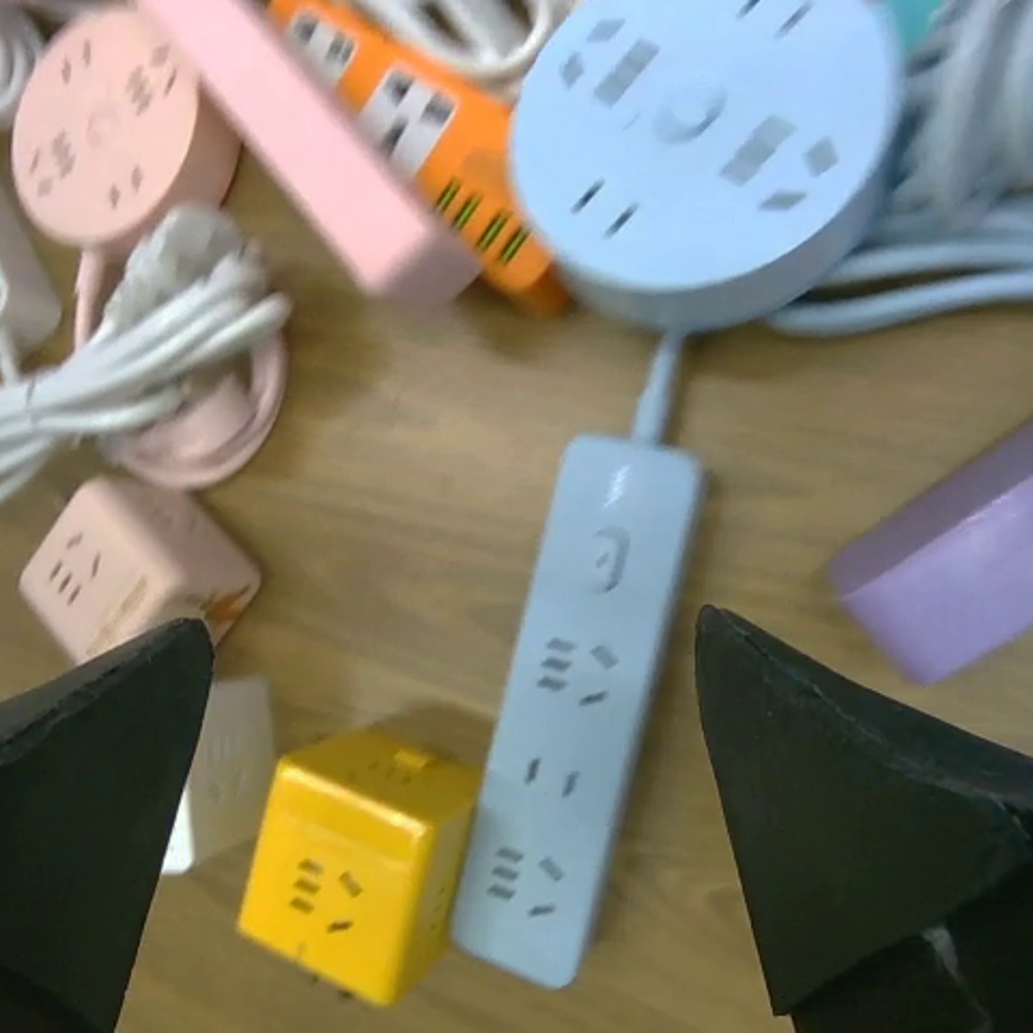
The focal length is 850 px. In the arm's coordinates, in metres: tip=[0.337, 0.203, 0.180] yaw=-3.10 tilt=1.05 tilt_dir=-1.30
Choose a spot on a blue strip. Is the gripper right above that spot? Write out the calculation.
Blue strip: pixel (582, 698)
Spot straight below the gripper: (614, 632)
Gap right in the image ≈ -0.011 m
Gap up in the image ≈ -0.020 m
Image right, in the arm's axes = (cos(yaw), sin(yaw)) = (cos(-3.10), sin(-3.10)) = (-0.999, -0.042)
Image up, in the arm's axes = (-sin(yaw), cos(yaw)) = (0.042, -0.999)
Move = gap right * image right + gap up * image up = -0.011 * (-0.999, -0.042) + (-0.020) * (0.042, -0.999) = (0.010, 0.020) m
New position = tip + move = (0.337, 0.203) + (0.010, 0.020) = (0.347, 0.223) m
Distance to move = sqrt(0.010^2 + 0.020^2) = 0.022 m
Lined up (within 0.02 m)? 0.022 >= 0.02, so no
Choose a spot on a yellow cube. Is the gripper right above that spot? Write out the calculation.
Yellow cube: pixel (358, 864)
Spot straight below the gripper: (614, 632)
Gap right in the image ≈ -0.074 m
Gap up in the image ≈ -0.068 m
Image right, in the arm's axes = (cos(yaw), sin(yaw)) = (cos(-3.10), sin(-3.10)) = (-0.999, -0.042)
Image up, in the arm's axes = (-sin(yaw), cos(yaw)) = (0.042, -0.999)
Move = gap right * image right + gap up * image up = -0.074 * (-0.999, -0.042) + (-0.068) * (0.042, -0.999) = (0.071, 0.071) m
New position = tip + move = (0.337, 0.203) + (0.071, 0.071) = (0.408, 0.274) m
Distance to move = sqrt(0.071^2 + 0.071^2) = 0.100 m
Lined up (within 0.02 m)? 0.100 >= 0.02, so no
